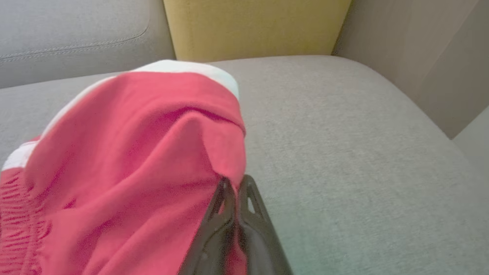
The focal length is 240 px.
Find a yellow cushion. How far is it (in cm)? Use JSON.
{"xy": [247, 12], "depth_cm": 35.7}
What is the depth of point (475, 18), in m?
0.267
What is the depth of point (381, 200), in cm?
20.1
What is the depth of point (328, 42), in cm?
44.4
